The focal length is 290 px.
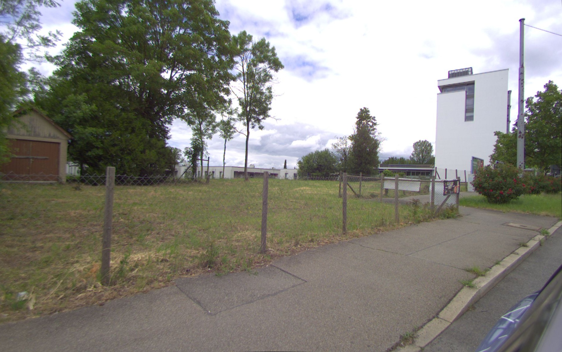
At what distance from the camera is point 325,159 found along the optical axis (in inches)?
2143

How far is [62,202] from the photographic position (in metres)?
8.86

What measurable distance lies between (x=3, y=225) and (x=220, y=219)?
4.20 m

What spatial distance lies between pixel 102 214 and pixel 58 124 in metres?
11.6

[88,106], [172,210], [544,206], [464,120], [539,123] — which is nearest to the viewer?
[172,210]

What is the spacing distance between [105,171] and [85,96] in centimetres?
417

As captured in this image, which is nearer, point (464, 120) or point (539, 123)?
point (539, 123)

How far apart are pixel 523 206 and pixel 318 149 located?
3983 cm

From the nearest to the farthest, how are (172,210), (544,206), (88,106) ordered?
(172,210) → (544,206) → (88,106)

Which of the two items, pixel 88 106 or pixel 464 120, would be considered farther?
pixel 464 120

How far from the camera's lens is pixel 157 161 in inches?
745

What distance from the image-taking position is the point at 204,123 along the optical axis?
3311cm

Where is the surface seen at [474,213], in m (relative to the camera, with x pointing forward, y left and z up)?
(11.30, -7.68, -1.51)

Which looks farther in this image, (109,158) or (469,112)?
(469,112)

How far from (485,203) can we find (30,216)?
54.6 ft

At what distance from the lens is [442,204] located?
10804mm

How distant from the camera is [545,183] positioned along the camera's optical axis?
19087mm

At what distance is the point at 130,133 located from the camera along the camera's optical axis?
59.2 feet

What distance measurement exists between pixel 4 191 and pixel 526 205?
69.6 feet

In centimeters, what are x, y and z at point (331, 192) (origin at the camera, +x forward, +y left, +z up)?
(1562, -290, -101)

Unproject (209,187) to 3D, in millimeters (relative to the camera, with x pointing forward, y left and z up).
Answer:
(17680, 4113, -872)

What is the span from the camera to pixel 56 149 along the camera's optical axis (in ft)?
50.1

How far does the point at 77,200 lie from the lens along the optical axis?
9371 mm
